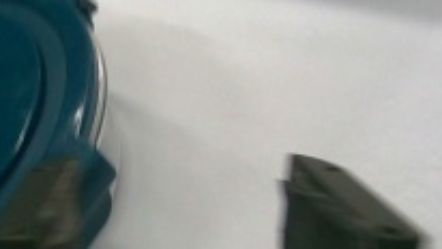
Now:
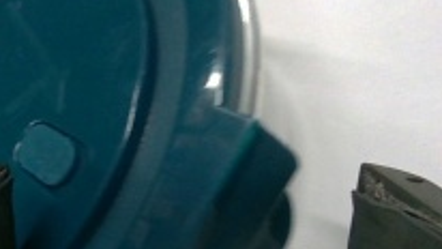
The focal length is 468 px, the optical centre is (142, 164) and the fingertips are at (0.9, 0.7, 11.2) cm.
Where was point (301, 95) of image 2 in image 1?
[132, 136]
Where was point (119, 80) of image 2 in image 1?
[19, 107]
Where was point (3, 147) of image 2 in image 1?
out of view
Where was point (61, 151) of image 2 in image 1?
out of view
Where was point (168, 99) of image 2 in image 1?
[48, 124]
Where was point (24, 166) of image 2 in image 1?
out of view
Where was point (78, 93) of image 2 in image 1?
out of view
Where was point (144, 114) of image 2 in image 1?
[32, 131]
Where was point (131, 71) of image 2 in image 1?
[28, 102]
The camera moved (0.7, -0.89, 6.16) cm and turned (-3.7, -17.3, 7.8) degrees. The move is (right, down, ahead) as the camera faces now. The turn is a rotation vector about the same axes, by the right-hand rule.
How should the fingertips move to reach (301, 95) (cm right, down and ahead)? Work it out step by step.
Same point in image 1: (132, 136)
Lens distortion: small
Corrected for the turn = (132, 136) rotated by (3.7, 17.3, -7.8) degrees = (271, 95)
Disparity in x = 271 - 301 = -30 px
Pixels from centre = 271 - 142 = 129 px
Depth = (focal length * move right - pixels from centre * move ahead) / disparity = (468 * 0.7 - 129 * 6.16) / (-30) = (327.6 - 794.64) / (-30) = -467.04 / (-30) = 15.6 cm
Right of the camera = (x - centre x) * depth / focal length = (301 - 142) * 15.6 / 468 = 5.3 cm
Down from the camera = (y - centre y) * depth / focal length = (95 - 164) * 15.6 / 468 = -2.3 cm
Offset = (right, down, depth) - fingertips = (5.3, -2.3, 15.6) - (0.9, 0.7, 11.2) = (4.4, -3.0, 4.4) cm
Between the fingers? no
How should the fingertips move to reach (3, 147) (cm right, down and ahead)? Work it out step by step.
Same point in image 1: out of view, so can't triangulate
Estimated depth ≈ 11.3 cm
Right of the camera = (x - centre x) * depth / focal length = (3 - 142) * 11.3 / 468 = -3.4 cm
Down from the camera = (y - centre y) * depth / focal length = (147 - 164) * 11.3 / 468 = -0.4 cm
Offset = (right, down, depth) - fingertips = (-3.4, -0.4, 11.3) - (0.9, 0.7, 11.2) = (-4.3, -1.1, 0.1) cm
Between the fingers? maybe
